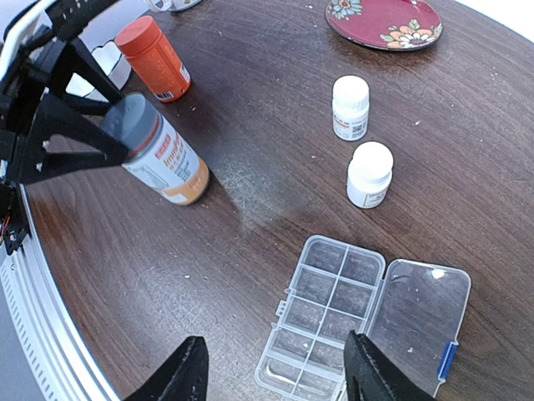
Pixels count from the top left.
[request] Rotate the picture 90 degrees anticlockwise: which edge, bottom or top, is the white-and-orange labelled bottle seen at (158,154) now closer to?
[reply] Bottom.
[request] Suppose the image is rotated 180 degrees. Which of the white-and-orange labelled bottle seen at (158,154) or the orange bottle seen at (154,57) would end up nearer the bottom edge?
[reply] The orange bottle.
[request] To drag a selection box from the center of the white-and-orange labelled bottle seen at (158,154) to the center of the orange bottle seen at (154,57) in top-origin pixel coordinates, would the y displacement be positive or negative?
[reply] Negative.
